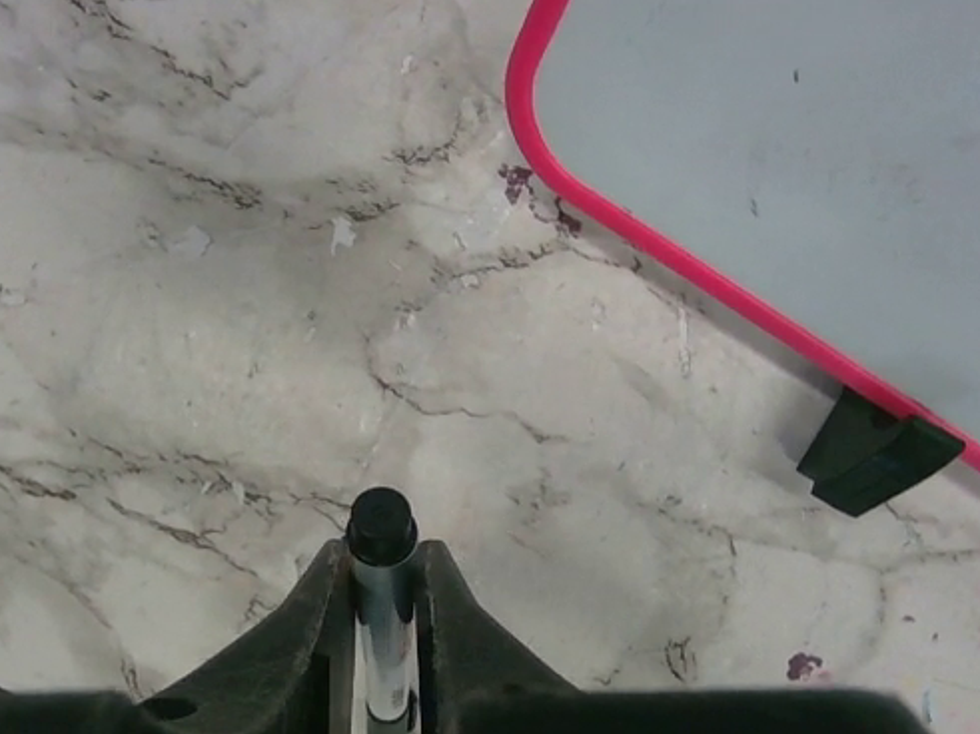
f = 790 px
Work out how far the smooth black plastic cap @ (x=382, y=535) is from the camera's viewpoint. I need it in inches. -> 4.6 in
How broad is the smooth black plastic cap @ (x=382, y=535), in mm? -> 10 mm
